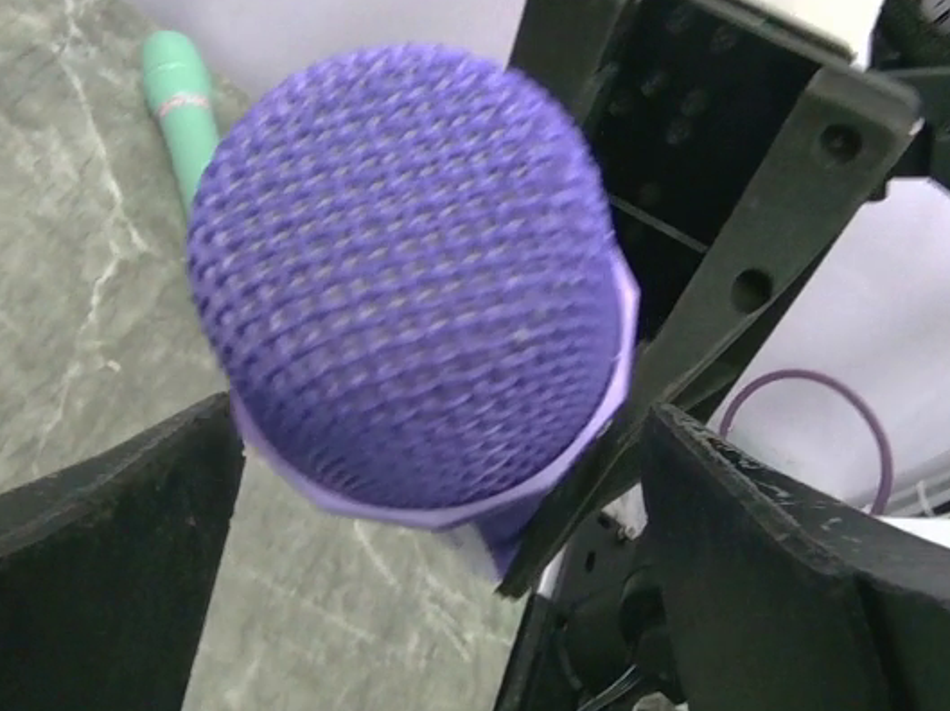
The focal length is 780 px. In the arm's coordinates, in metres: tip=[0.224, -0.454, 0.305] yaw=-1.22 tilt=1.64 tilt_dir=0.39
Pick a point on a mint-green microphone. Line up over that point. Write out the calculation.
Mint-green microphone: at (178, 94)
Where the gripper would land: below the image
Offset right in the image ≈ -0.091 m
Offset up in the image ≈ 0.370 m
Image right, in the arm's axes = (cos(yaw), sin(yaw)) = (cos(-1.22), sin(-1.22)) = (0.344, -0.939)
Image up, in the arm's axes = (-sin(yaw), cos(yaw)) = (0.939, 0.344)
Move = offset right * image right + offset up * image up = -0.091 * (0.344, -0.939) + 0.370 * (0.939, 0.344) = (0.316, 0.213) m
Target = tip + move = (0.224, -0.454) + (0.316, 0.213) = (0.540, -0.241) m
Length of the move = sqrt(0.316^2 + 0.213^2) = 0.381 m
Lined up already (within 0.02 m)? 0.381 >= 0.02, so no
